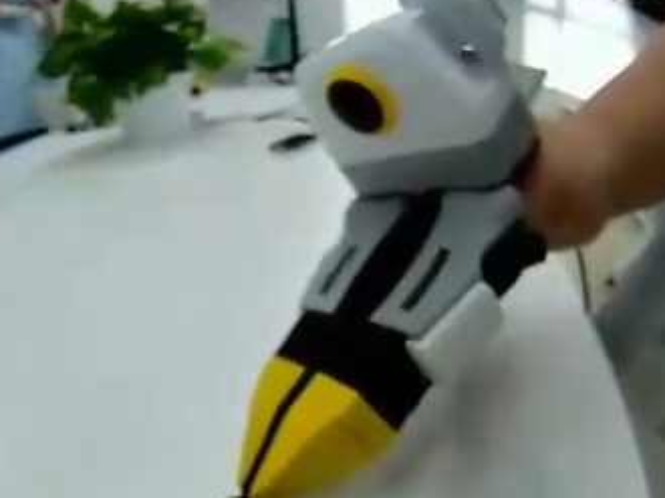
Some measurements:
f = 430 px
Is a plant visible?
yes

Find the depth of the spot at pixel (x=460, y=450).
6.5 inches

